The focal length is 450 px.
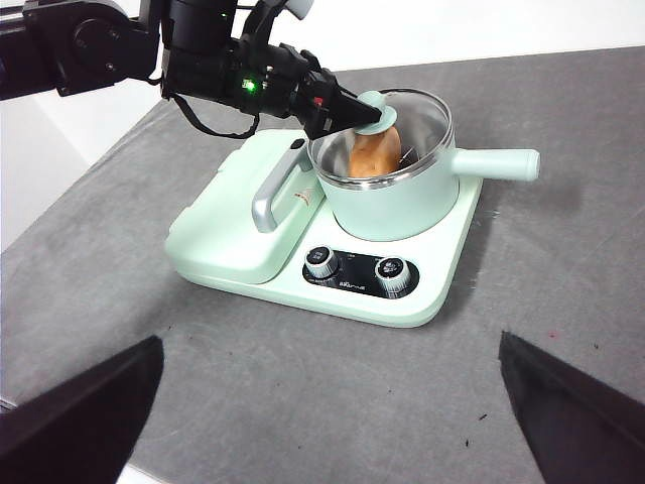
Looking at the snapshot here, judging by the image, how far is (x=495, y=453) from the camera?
384 millimetres

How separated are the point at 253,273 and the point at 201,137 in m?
0.504

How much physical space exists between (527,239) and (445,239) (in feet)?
0.352

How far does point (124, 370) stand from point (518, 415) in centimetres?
9.4

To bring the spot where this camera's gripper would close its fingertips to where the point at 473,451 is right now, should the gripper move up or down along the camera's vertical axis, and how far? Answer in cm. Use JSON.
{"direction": "down", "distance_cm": 15.1}

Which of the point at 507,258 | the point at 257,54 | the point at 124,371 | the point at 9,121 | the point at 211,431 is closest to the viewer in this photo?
the point at 124,371

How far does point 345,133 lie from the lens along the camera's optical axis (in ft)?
1.681

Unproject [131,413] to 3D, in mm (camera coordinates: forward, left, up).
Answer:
(106, 46, -40)

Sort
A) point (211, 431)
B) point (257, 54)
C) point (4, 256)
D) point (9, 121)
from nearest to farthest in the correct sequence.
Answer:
point (257, 54) → point (211, 431) → point (4, 256) → point (9, 121)

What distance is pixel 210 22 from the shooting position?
0.359 meters

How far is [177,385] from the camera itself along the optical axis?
0.527m

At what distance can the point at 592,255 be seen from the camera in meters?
0.482

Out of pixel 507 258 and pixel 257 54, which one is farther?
pixel 507 258

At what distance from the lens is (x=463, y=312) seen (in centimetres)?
48.3

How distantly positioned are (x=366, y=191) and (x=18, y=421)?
398mm

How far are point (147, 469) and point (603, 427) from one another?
49.8 cm

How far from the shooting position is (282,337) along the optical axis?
529 mm

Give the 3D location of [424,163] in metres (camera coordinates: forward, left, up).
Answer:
(0.449, -0.093, 0.076)

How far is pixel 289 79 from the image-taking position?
406mm

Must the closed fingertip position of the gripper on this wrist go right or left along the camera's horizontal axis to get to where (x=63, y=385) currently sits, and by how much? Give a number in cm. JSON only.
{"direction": "left", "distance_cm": 5.6}

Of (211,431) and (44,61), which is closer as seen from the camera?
(44,61)

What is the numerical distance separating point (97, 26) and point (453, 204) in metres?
0.375

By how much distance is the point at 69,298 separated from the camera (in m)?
0.692

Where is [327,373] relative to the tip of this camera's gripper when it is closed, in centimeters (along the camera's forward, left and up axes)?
(35.8, 0.5, -11.1)

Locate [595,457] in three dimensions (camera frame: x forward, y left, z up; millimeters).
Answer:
(84, -49, -40)

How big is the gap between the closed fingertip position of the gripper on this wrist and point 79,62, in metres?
0.327

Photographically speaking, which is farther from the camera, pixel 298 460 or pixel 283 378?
pixel 283 378
